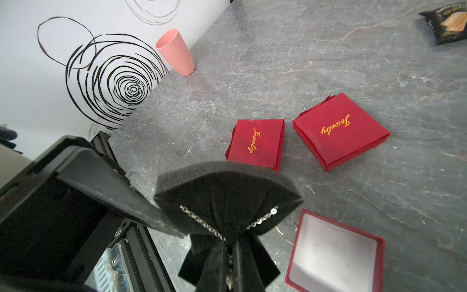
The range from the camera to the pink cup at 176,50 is 44.9 centimeters.
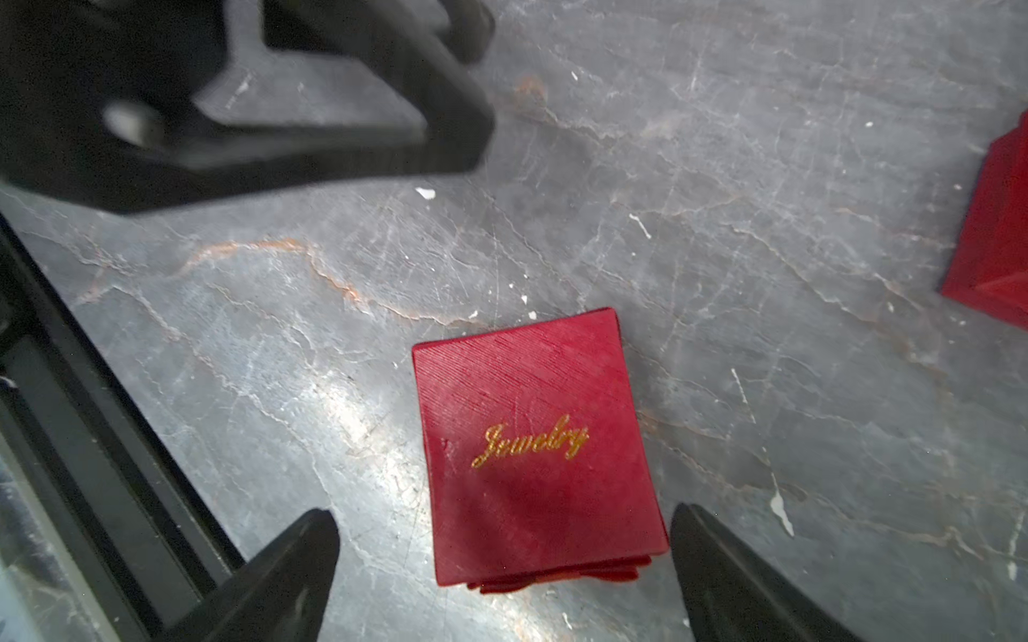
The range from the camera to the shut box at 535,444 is 13.5 centimeters.
